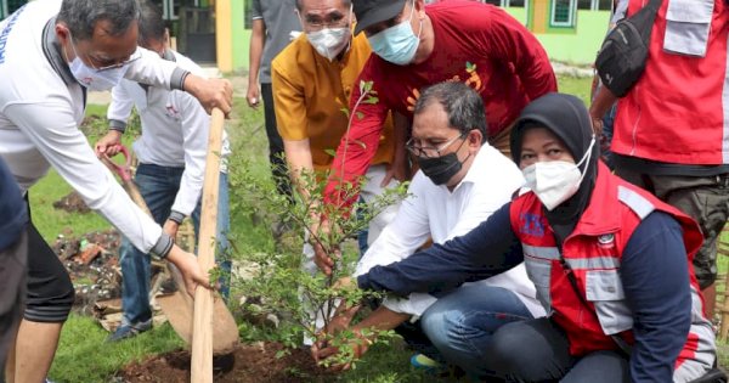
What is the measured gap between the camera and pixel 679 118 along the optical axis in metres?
3.58

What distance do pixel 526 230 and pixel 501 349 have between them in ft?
1.44

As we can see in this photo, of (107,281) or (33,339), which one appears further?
(107,281)

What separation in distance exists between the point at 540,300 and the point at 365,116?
1.03 m

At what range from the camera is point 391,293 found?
3.41m

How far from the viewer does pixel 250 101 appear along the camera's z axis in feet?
20.8

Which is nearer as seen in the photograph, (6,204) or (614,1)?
(6,204)

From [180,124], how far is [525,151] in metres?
2.12

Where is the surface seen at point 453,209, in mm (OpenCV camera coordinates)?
(342, 70, 3580)

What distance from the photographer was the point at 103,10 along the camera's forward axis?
3070mm

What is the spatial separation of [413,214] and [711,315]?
4.83 ft

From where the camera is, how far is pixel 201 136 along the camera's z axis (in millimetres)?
4336

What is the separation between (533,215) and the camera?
304cm

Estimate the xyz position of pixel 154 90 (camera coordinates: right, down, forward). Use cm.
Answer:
(-99, -48, 443)

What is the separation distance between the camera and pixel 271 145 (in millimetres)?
5957

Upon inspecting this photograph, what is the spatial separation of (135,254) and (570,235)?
2462 mm

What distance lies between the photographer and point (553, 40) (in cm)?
1973

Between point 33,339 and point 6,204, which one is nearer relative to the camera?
point 6,204

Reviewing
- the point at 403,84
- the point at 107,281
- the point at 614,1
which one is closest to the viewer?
the point at 403,84

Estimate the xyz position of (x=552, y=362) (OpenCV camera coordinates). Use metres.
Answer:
(0.63, 0.58, 3.16)

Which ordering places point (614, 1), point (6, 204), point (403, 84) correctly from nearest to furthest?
point (6, 204) → point (403, 84) → point (614, 1)

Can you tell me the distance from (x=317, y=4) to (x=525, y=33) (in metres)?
0.82

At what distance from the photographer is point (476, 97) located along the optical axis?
3.46 meters
